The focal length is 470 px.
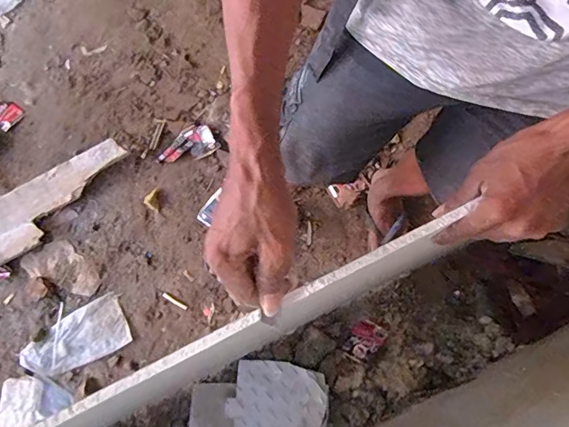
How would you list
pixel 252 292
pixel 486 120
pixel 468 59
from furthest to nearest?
pixel 486 120 → pixel 468 59 → pixel 252 292

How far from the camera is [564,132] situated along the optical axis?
0.364m

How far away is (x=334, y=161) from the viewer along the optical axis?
73.1cm

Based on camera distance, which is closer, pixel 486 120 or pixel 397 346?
pixel 486 120

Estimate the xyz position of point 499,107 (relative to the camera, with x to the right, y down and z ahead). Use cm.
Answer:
(22.8, -11.3, 49.2)

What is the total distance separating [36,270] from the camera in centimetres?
120.5

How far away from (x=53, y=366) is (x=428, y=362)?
91.2 cm

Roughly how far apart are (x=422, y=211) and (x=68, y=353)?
93.9cm

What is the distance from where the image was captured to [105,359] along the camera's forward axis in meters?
1.149

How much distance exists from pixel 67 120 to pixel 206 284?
62.2cm

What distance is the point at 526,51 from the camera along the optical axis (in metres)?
0.402

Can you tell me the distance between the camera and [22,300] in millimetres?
1193

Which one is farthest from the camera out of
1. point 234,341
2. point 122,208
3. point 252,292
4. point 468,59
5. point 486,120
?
point 122,208

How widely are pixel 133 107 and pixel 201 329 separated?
0.667 meters

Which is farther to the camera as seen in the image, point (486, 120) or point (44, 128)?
point (44, 128)

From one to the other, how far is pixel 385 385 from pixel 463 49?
2.898ft

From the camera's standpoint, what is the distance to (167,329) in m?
1.172

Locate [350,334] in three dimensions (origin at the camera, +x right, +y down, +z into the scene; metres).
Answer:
(0.163, 0.299, 1.151)

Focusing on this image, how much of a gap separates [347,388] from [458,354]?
0.277 meters

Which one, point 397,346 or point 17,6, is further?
point 17,6

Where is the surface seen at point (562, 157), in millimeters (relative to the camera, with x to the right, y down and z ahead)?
(219, -44, 366)

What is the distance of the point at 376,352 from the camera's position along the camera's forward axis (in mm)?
1131

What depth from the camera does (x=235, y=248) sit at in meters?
0.353
